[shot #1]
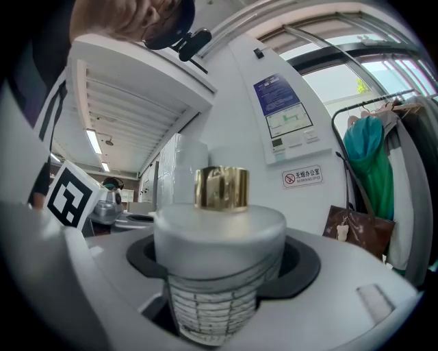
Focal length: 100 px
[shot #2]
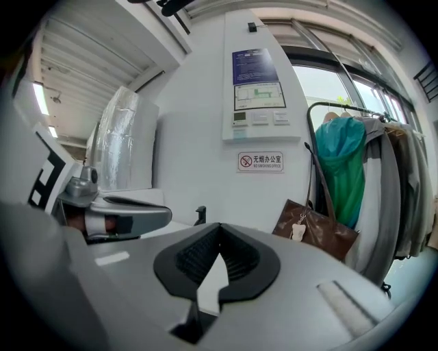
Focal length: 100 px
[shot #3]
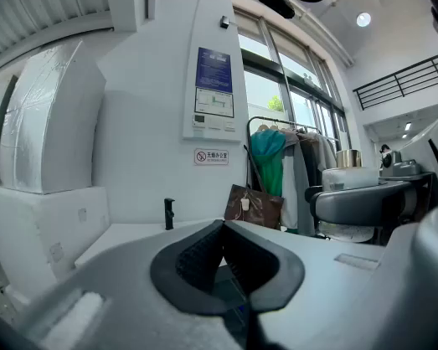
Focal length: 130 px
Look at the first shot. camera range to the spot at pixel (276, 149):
62.2 cm
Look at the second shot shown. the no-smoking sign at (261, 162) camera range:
52.4 cm
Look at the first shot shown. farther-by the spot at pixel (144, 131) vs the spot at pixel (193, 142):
97.8 cm
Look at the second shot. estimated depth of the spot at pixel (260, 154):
52.7 cm
